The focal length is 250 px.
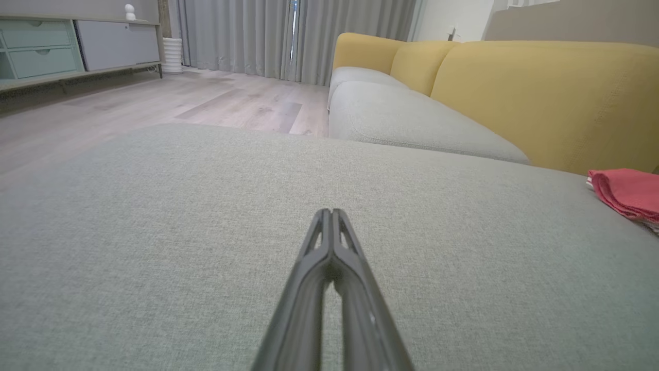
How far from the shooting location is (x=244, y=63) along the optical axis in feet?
11.098

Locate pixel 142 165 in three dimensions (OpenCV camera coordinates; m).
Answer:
(-0.224, -0.037, 0.295)

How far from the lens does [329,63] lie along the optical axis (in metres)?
3.375

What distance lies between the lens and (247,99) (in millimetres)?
2190

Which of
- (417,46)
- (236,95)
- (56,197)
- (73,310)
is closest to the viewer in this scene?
(73,310)

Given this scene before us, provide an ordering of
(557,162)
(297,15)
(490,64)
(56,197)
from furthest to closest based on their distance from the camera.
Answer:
(297,15)
(490,64)
(557,162)
(56,197)

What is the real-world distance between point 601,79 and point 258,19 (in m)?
3.574

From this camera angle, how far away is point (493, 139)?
75.8 centimetres

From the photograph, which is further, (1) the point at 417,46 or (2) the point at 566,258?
(1) the point at 417,46

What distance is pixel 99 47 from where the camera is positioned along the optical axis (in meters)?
1.686

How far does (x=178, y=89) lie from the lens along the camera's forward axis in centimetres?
217.2

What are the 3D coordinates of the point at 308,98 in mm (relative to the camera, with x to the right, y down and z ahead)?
(-216, -1013, 2600)

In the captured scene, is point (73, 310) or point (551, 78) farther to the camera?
point (551, 78)

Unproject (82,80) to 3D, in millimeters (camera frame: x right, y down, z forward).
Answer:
(-2025, -951, 1945)

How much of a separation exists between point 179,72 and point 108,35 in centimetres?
110.7

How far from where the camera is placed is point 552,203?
0.336m

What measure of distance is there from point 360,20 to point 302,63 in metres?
0.904

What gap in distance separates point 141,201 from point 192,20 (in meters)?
3.976

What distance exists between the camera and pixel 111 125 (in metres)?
1.316

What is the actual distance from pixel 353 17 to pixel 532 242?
3.668 metres

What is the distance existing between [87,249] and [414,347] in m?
0.248

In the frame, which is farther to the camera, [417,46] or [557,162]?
[417,46]

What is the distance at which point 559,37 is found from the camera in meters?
1.043
